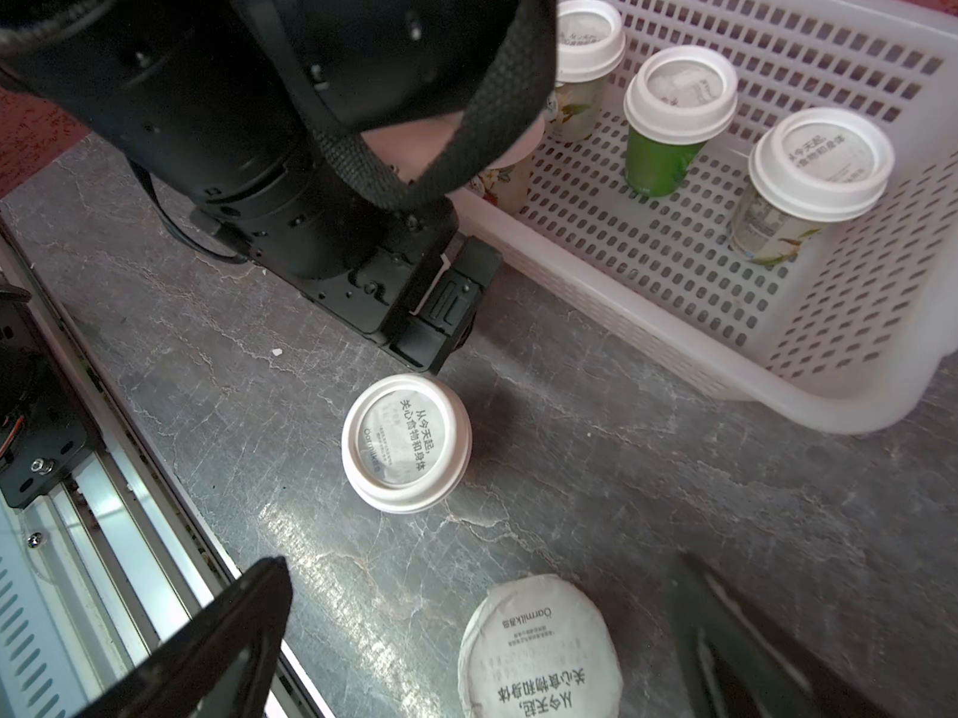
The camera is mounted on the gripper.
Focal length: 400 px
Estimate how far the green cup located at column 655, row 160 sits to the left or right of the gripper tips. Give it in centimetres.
That's 13.4 centimeters to the right.
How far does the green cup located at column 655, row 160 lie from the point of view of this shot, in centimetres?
30.0 centimeters, roughly.
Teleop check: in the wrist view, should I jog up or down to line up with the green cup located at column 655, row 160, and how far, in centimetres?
Approximately 7.3 centimeters up.
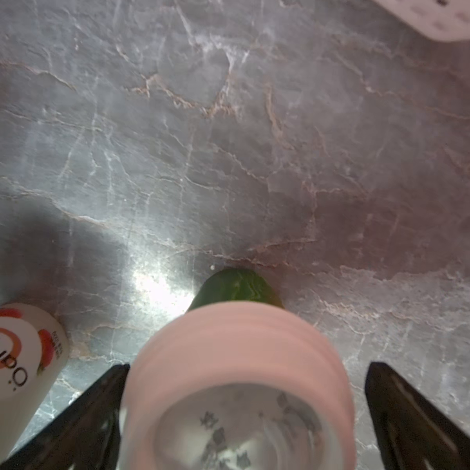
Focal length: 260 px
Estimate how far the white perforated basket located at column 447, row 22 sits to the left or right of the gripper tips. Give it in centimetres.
That's 8.7 centimeters to the right.
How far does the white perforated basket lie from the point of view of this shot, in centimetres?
11.5 centimeters, roughly.
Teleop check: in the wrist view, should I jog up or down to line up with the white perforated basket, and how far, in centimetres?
Approximately 11.2 centimeters up.
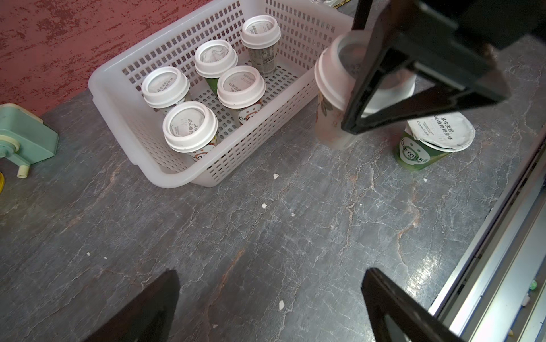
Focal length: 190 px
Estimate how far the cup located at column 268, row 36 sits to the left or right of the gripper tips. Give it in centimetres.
That's 0.5 centimeters to the left.
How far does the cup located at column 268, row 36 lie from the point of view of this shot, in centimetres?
32.5 centimeters, roughly.
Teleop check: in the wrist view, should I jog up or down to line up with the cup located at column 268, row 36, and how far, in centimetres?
Approximately 13.0 centimeters up.
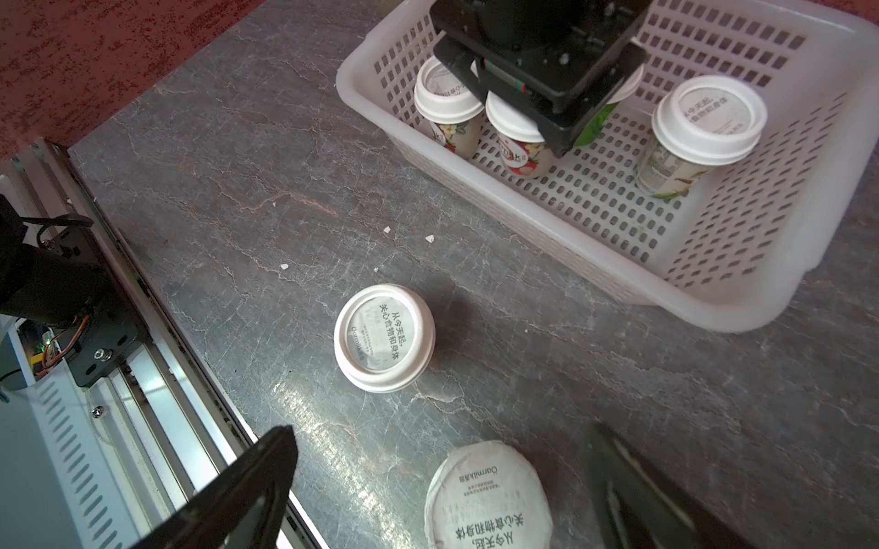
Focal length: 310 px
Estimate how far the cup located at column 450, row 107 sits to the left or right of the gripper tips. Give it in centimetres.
That's 1.2 centimeters to the right.
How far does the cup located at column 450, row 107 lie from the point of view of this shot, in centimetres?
27.6 centimeters, roughly.
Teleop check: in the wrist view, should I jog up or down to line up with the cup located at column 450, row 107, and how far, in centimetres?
Approximately 8.5 centimeters up.
